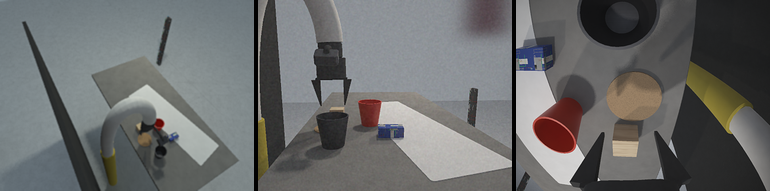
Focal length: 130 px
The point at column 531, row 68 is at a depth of 15.4 cm.
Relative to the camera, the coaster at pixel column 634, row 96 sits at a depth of 22.1 cm.
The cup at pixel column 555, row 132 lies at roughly 19.5 cm from the camera.
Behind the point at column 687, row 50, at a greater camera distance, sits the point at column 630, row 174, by 14.5 cm.
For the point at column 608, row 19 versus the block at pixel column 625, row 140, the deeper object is the block at pixel column 625, row 140.
